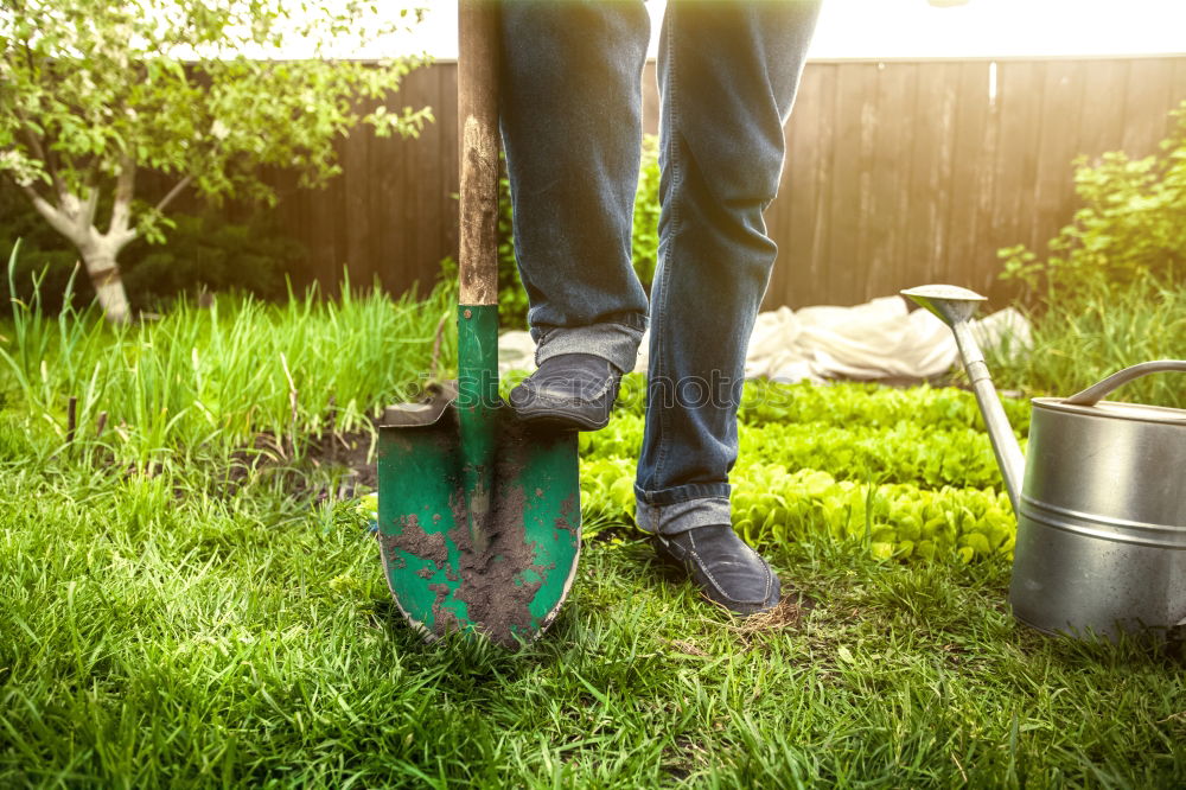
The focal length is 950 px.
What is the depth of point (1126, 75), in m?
4.285
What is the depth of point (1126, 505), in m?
1.186
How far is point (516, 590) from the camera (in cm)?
114.1
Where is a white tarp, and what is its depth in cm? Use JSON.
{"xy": [836, 343], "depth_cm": 359.9}
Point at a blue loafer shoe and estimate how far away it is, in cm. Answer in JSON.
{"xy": [722, 567], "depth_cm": 131.5}
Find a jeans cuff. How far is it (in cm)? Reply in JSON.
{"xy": [592, 343], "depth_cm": 123.3}
